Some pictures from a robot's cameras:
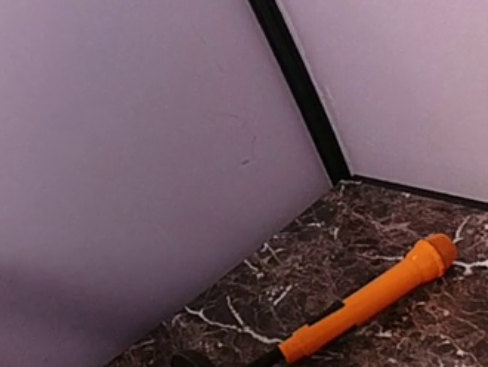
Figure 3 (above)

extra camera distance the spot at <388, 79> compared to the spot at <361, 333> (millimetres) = 136
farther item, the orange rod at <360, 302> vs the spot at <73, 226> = spot at <73, 226>
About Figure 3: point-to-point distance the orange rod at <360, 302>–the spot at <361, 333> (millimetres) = 43
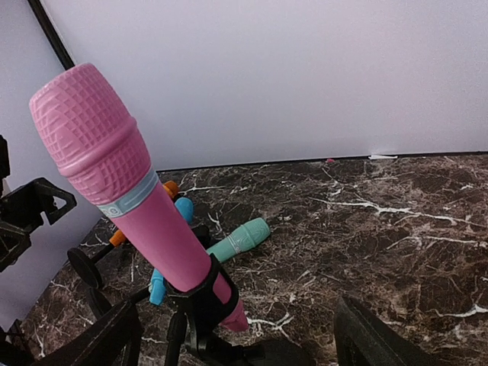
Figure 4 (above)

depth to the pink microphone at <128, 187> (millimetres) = 111
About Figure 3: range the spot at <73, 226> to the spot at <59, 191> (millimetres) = 56
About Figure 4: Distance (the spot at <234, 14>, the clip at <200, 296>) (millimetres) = 504
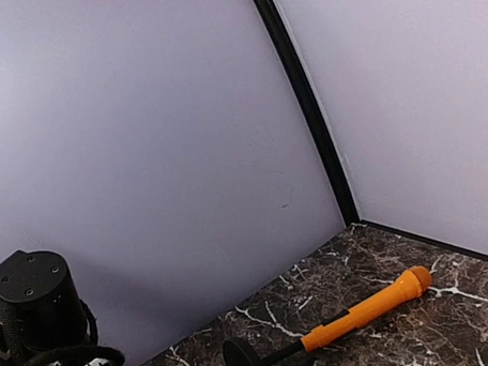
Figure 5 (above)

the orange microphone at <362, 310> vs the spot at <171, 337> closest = orange microphone at <362, 310>
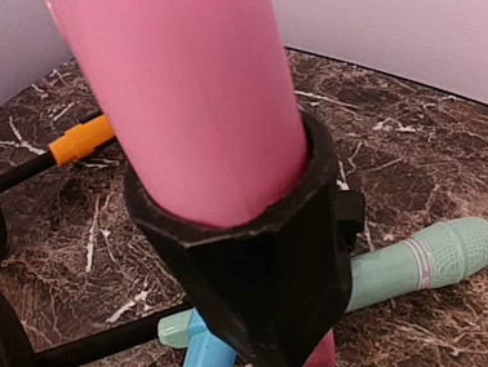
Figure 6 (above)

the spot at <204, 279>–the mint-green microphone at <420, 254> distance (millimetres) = 228
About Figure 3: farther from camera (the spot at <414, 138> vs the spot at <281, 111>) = spot at <281, 111>
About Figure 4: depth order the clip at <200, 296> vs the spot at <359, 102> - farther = spot at <359, 102>
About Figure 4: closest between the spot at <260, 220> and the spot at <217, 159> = spot at <260, 220>
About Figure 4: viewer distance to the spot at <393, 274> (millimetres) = 303
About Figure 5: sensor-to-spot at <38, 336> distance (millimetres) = 209
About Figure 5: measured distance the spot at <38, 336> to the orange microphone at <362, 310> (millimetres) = 452
